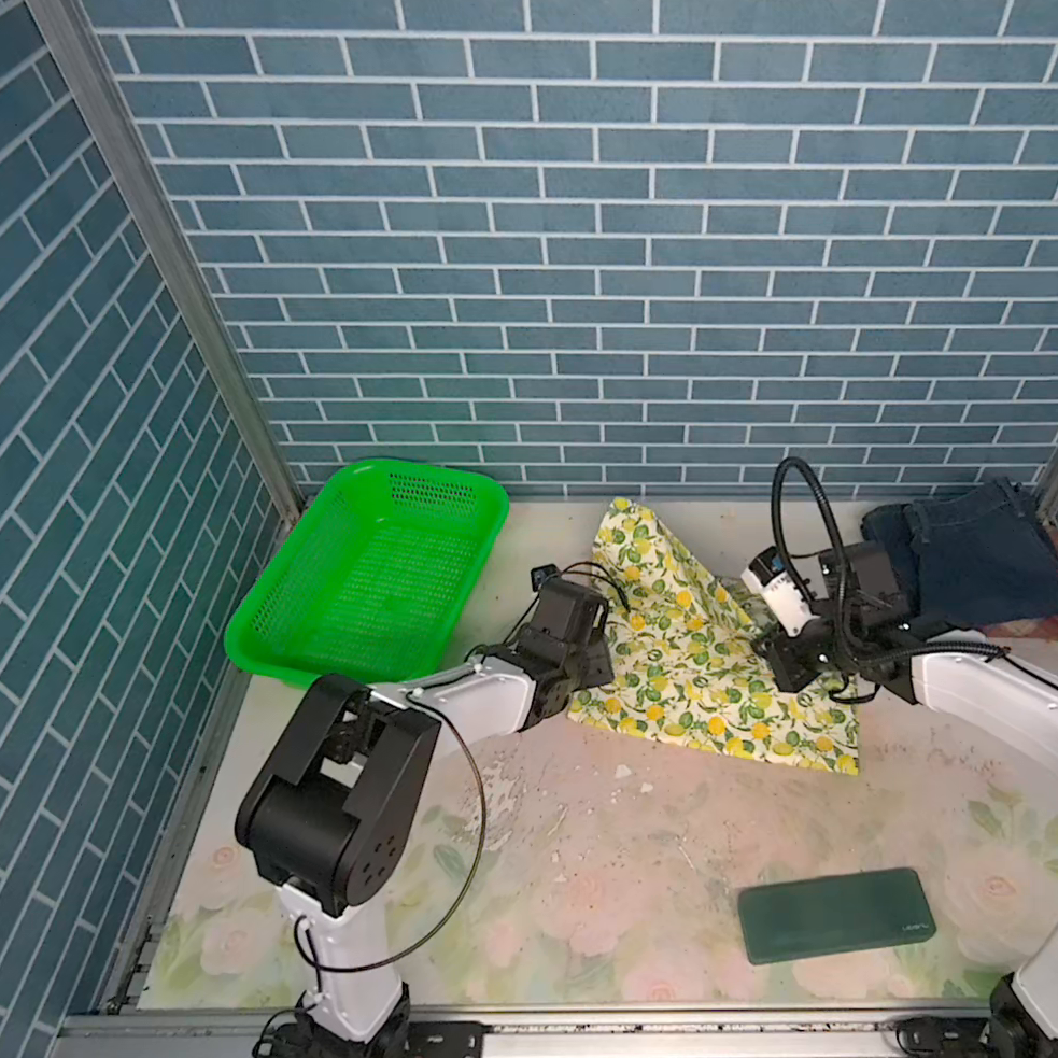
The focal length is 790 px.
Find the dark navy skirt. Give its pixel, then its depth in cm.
(989, 554), 109.4 cm
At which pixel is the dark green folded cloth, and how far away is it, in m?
(884, 906), 0.841 m
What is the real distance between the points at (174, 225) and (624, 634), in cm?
73.3
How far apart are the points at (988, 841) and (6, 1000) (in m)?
0.98
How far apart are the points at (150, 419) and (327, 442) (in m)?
0.29
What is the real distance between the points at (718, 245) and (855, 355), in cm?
25.2
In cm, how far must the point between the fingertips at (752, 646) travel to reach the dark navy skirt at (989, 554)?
39.9
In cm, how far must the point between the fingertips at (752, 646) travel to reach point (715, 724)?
11.8
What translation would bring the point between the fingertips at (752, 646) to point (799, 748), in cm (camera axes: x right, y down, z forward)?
6.0, 12.7, 2.7
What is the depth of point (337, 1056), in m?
0.65
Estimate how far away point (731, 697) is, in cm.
99.7
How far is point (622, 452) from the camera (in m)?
1.22
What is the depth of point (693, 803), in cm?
92.8
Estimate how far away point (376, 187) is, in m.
0.91
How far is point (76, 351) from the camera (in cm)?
80.0
